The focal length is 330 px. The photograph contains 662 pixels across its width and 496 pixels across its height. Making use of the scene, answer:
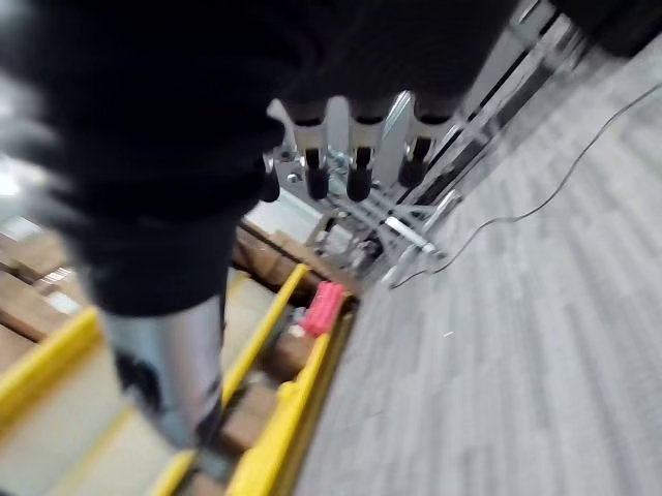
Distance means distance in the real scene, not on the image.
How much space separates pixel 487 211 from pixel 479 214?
6.2 cm

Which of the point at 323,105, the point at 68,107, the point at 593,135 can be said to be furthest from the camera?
the point at 593,135

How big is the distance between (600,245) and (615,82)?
0.921 metres

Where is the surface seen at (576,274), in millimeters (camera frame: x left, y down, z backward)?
(-721, 24, -904)

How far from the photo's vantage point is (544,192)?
1284 mm

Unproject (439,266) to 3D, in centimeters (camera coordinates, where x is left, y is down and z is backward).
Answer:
(-64.7, 0.4, -171.1)

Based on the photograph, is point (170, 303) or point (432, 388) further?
point (432, 388)

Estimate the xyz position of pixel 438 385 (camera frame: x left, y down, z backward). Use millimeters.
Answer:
(-406, 401, -1088)

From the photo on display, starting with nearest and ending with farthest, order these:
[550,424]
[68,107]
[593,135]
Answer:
[68,107] < [550,424] < [593,135]

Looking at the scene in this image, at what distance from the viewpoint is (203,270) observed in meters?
0.141

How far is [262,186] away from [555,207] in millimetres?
1403

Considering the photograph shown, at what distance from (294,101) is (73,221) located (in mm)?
101

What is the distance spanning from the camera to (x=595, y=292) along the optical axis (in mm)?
825

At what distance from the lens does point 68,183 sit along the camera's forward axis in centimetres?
6.1

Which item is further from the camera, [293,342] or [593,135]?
[293,342]

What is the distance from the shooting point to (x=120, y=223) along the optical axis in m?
0.065

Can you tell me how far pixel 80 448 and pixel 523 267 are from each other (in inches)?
69.39

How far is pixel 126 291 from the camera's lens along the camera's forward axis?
0.136m

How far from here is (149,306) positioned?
0.447ft

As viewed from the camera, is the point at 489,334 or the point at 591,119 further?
the point at 591,119

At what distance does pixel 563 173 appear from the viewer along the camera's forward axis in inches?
49.41

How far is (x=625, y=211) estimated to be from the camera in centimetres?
90.3

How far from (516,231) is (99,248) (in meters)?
1.477
